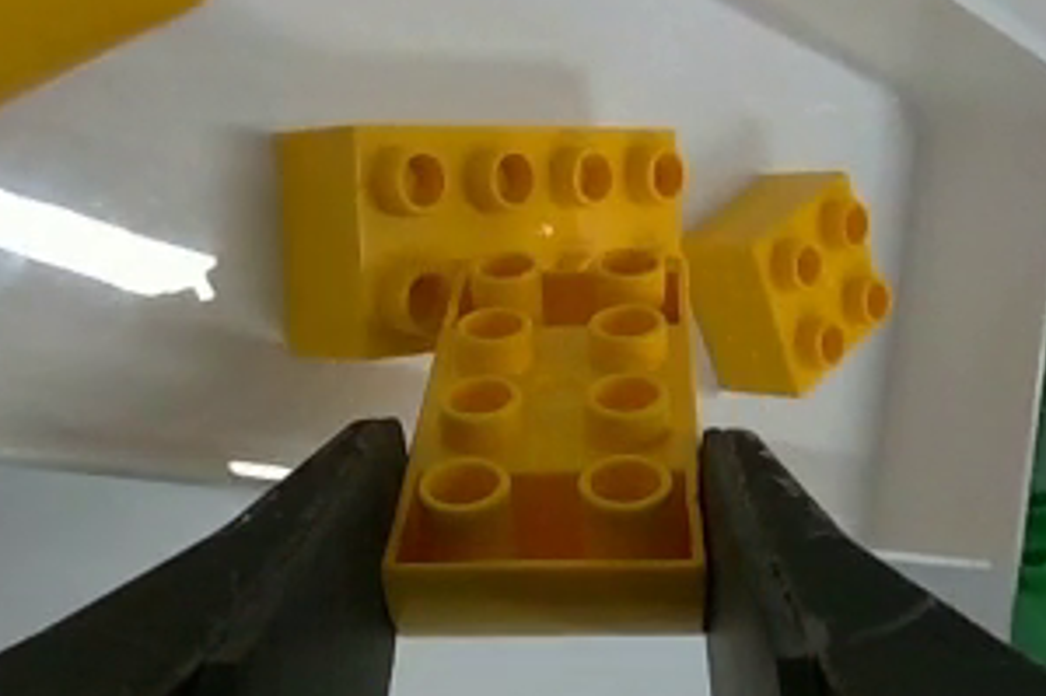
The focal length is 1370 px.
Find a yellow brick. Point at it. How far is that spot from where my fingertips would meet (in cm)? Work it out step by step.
Where the fingertips would meet: at (572, 455), depth ≈ 14.9 cm
Yellow brick: at (785, 288), depth ≈ 24.4 cm
Ahead = object depth - fingertip depth = 24.4 - 14.9 = 9.5 cm
Right of the fingertips ≈ 3.4 cm
Down from the fingertips ≈ -1.9 cm
Straight-line distance = √(ahead² + right² + down²) = √(9.5² + 3.4² + (-1.9)²) = 10.3 cm
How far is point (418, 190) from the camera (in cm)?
18.9
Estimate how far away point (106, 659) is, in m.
0.083
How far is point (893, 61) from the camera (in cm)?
28.4
